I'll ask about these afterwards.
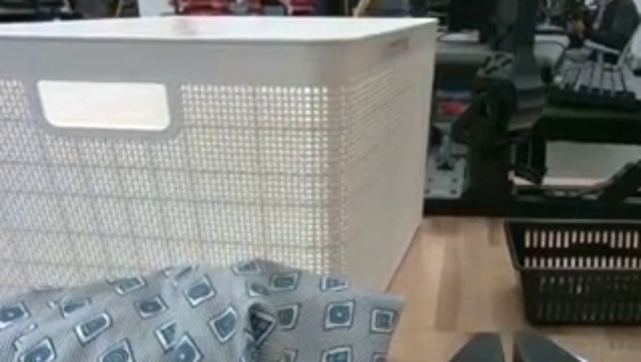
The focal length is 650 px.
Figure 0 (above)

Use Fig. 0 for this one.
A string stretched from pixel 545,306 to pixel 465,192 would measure 0.307m.
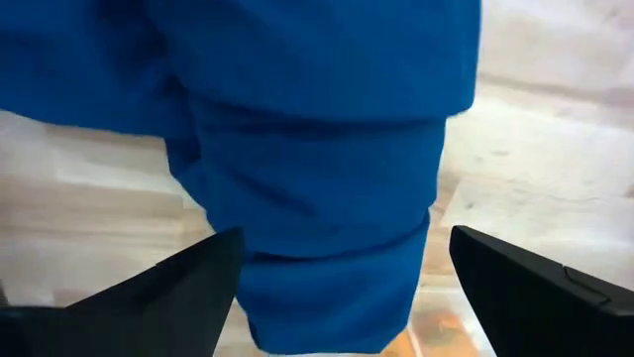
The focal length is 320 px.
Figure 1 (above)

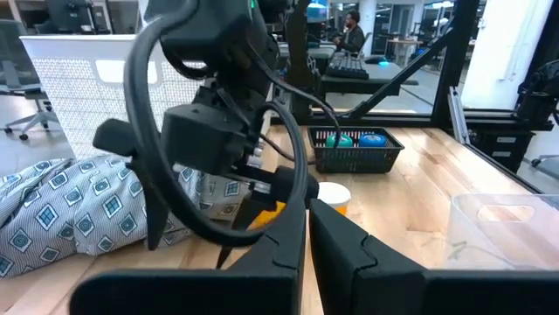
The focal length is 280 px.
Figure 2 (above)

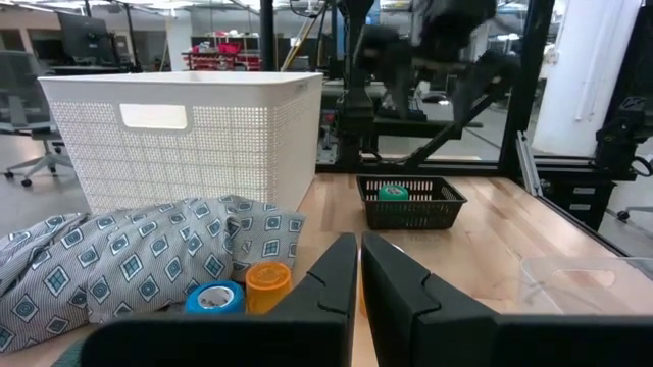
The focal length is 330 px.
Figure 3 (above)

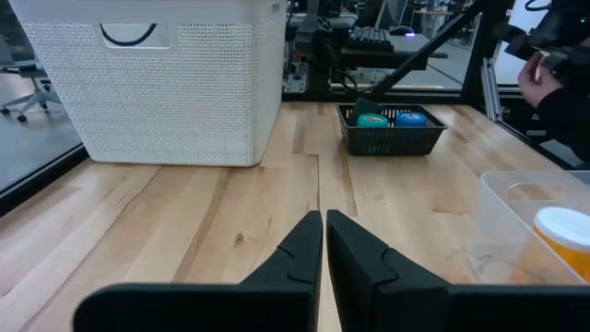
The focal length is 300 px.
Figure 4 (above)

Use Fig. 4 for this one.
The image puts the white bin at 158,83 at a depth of 0.366m.
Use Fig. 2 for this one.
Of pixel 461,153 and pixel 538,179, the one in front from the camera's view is pixel 461,153.
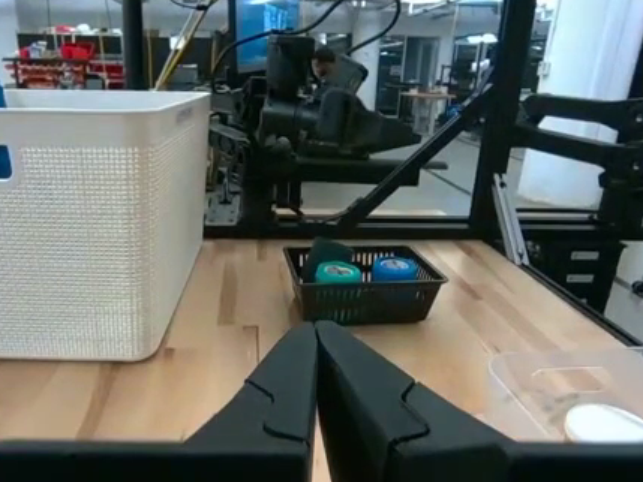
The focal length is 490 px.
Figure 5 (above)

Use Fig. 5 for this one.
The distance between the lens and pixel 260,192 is 0.759m.
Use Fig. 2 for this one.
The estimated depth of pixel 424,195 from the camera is 0.446m.
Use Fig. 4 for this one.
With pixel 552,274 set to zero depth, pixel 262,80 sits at 0.232m.
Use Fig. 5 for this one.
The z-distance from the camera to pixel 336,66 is 0.632m.
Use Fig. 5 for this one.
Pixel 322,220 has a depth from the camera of 0.818m.
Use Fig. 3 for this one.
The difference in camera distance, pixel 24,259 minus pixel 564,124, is -3.149m.
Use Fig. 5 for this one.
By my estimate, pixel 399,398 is 0.070m from the camera.
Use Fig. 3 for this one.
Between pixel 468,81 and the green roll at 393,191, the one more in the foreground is pixel 468,81.
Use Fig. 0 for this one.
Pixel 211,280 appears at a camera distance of 0.370m.
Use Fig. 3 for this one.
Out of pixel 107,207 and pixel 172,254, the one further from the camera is pixel 107,207.
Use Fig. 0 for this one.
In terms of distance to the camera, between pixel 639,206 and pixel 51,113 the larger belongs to pixel 639,206.
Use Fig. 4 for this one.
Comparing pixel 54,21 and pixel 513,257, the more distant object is pixel 54,21.
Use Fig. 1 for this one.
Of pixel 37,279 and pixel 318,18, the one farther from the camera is pixel 37,279.
